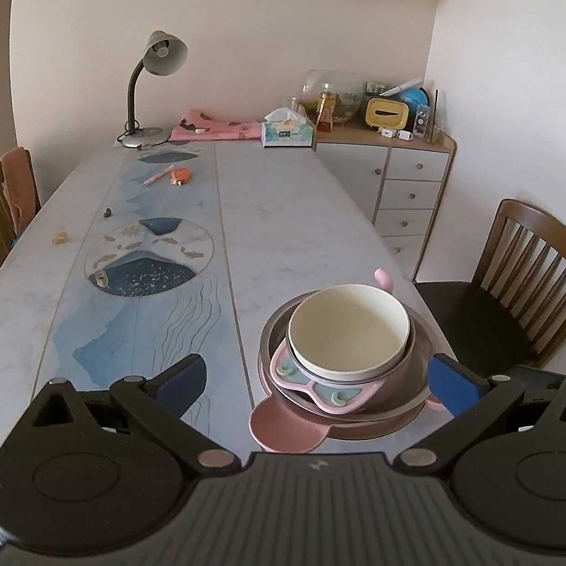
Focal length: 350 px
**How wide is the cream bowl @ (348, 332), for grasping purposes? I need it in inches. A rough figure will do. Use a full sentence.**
Edge to edge, the cream bowl @ (348, 332) spans 4 in.

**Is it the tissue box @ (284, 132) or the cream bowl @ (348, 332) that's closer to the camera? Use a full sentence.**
Of the tissue box @ (284, 132) and the cream bowl @ (348, 332), the one in front from the camera's view is the cream bowl.

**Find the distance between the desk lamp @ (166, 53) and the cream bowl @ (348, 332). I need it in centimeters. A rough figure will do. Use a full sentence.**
The desk lamp @ (166, 53) and the cream bowl @ (348, 332) are 102 cm apart.

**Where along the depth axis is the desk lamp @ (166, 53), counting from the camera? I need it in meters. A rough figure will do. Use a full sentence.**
The depth of the desk lamp @ (166, 53) is 0.83 m.

